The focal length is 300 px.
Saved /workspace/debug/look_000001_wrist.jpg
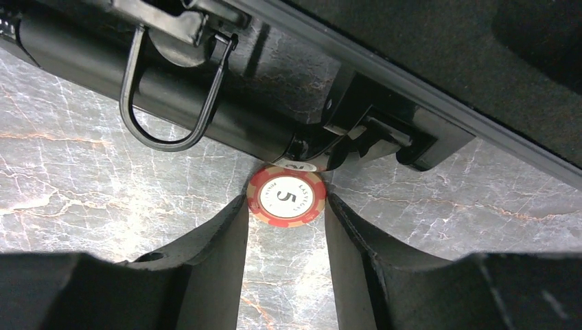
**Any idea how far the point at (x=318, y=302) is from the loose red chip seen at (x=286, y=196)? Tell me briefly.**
10.0 cm or so.

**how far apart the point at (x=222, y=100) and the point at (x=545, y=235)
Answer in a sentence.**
I get 19.2 cm.

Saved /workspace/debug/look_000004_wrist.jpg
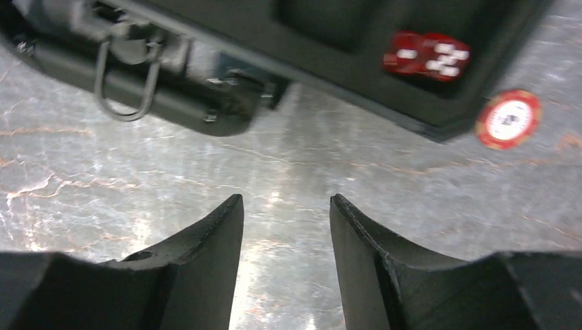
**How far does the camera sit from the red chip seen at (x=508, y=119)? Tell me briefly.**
About 19.4 cm.

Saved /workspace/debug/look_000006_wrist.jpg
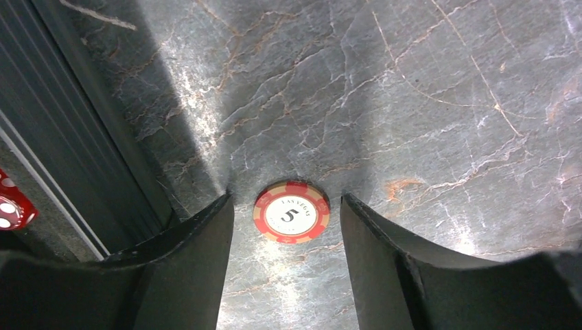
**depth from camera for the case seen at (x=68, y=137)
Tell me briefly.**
Roughly 9.2 cm from the viewpoint.

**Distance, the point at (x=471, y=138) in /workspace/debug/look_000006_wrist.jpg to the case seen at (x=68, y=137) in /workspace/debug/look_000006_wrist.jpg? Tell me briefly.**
Best guess: 15.7 cm.

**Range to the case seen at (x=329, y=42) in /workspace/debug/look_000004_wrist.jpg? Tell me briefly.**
12.9 cm, roughly.

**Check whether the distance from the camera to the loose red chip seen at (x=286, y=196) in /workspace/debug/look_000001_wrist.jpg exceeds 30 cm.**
no

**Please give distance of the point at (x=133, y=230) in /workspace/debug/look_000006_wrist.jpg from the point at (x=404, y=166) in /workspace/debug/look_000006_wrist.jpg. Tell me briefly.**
About 12.1 cm apart.

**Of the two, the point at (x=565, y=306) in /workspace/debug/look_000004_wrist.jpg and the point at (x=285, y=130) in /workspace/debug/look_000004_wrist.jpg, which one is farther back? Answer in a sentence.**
That would be the point at (x=285, y=130) in /workspace/debug/look_000004_wrist.jpg.

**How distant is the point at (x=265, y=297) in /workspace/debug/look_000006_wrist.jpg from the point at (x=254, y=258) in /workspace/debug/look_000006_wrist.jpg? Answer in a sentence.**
My estimate is 3.8 cm.

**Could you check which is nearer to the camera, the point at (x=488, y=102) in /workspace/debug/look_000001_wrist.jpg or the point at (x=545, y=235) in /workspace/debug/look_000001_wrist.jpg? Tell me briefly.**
The point at (x=488, y=102) in /workspace/debug/look_000001_wrist.jpg.

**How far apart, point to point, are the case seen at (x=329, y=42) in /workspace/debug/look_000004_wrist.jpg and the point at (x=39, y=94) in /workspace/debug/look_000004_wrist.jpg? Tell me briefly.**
roughly 17.5 cm

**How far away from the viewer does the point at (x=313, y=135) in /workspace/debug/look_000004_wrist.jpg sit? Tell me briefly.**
Roughly 19.4 cm from the viewpoint.

